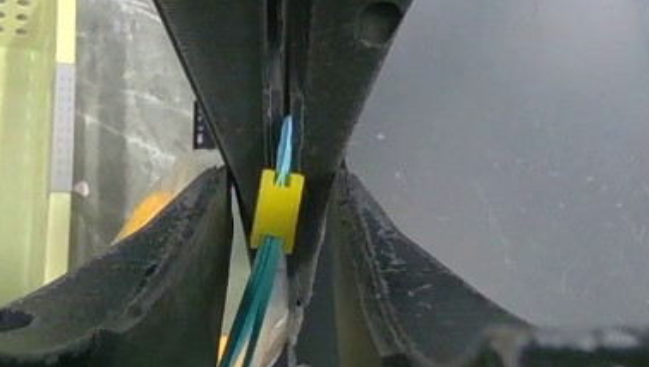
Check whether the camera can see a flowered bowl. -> no
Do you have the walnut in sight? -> no
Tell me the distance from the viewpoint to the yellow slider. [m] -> 0.139 m
